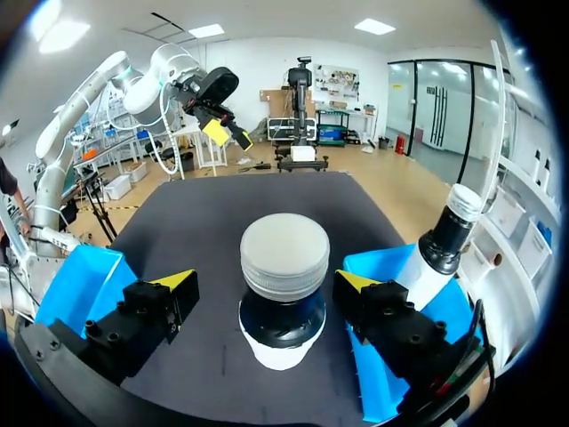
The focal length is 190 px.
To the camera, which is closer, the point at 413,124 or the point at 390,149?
the point at 413,124

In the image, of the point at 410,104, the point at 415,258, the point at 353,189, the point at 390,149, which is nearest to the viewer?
the point at 415,258

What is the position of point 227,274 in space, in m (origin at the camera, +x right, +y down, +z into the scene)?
(-0.078, 0.110, 0.293)

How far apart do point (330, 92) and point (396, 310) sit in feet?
15.184

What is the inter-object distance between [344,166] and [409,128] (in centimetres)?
225.5

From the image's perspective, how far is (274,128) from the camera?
3.382 meters

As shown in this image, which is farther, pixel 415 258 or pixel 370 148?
pixel 370 148

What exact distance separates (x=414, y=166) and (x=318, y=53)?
3.176m

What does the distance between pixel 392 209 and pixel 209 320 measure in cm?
209.1

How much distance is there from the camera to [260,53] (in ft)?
10.089

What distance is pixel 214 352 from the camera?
0.180m

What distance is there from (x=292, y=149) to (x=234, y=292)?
92.63 inches

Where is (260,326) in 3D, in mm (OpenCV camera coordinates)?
(-8, 70, 96)

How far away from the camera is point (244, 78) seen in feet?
11.102

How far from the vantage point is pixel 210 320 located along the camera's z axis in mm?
220

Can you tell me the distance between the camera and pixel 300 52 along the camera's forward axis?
3.062m

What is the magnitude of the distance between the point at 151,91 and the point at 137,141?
451.5 cm

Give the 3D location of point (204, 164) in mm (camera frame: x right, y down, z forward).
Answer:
(-1090, -697, 2774)

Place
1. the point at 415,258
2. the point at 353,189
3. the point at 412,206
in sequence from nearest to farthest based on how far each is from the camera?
the point at 415,258, the point at 353,189, the point at 412,206

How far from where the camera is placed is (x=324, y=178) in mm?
589

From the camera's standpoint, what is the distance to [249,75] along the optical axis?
3.348m

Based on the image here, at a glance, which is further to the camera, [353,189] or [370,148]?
[370,148]

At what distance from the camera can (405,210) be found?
1740 mm
